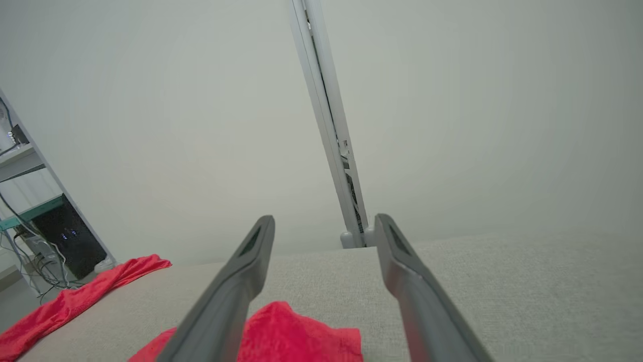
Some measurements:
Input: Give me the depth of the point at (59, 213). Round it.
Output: 131 cm
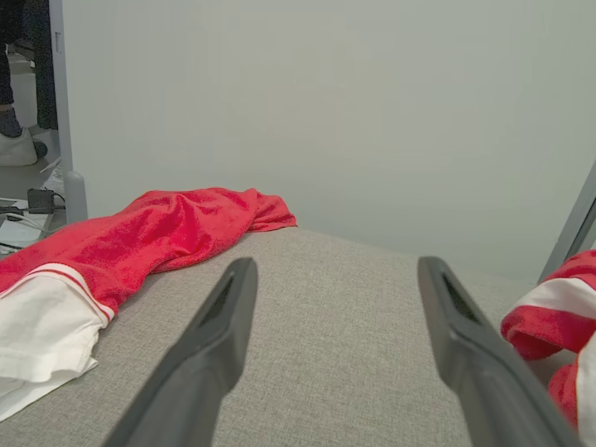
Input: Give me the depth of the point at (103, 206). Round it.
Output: 87 cm
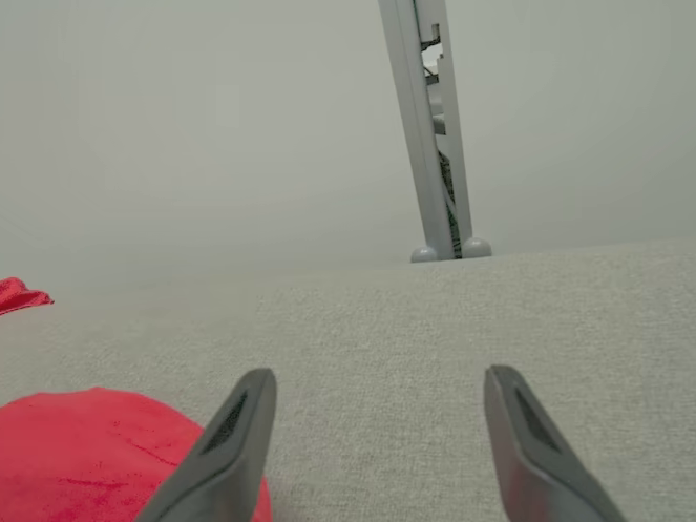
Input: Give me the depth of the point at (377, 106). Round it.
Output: 62 cm
